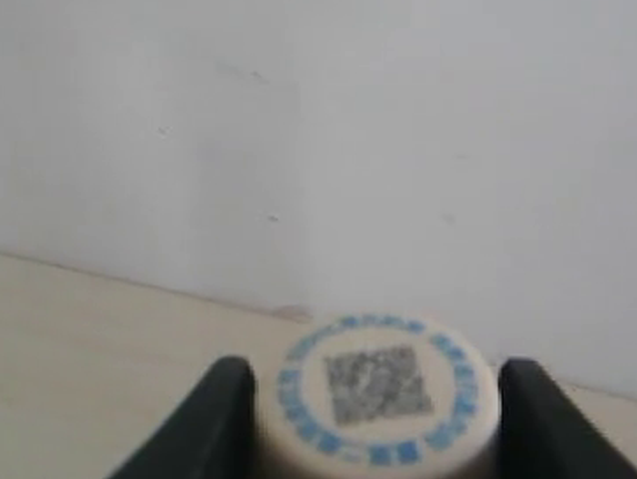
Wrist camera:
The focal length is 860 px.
camera-to-point (231, 29) distance: 428 millimetres
Distance (point (291, 284), point (615, 97)): 217 millimetres
point (27, 442) camera depth: 439 millimetres
